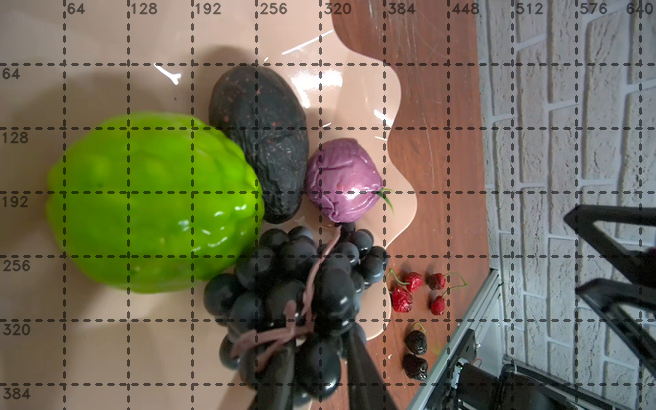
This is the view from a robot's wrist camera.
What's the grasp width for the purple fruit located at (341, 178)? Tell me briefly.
Looks like 0.051 metres.
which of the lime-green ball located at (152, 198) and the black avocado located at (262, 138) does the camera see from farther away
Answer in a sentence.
My answer is the black avocado.
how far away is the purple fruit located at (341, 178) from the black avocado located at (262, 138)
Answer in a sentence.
That's roughly 0.056 metres.
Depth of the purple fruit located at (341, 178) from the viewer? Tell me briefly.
Maybe 0.155 metres.
